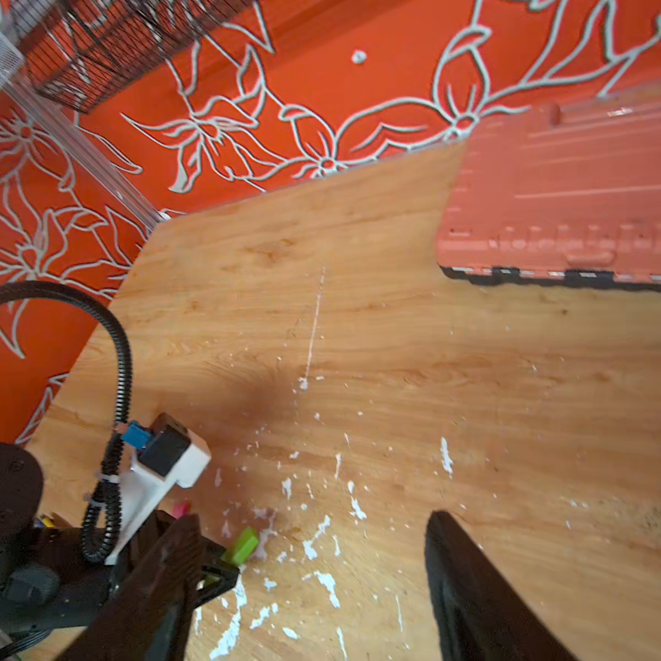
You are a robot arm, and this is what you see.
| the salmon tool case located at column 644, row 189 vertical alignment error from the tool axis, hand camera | Up 4.5cm |
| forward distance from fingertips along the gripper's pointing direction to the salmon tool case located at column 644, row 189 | 24.9cm |
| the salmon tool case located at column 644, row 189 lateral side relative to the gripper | Right |
